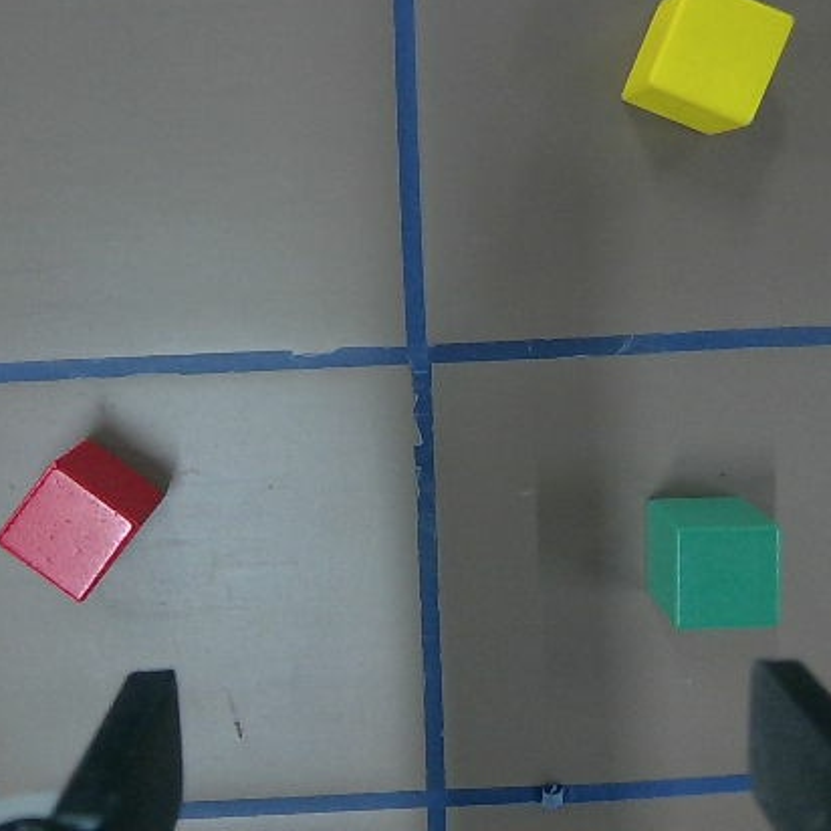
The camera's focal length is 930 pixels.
How much further along its pointing direction must the tool tip go to reach the level of the red block? Give it in cm. Return JSON.
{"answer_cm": 26.9}
Does the red block sit on the left-hand side of the gripper in this picture? Return JSON.
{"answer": true}
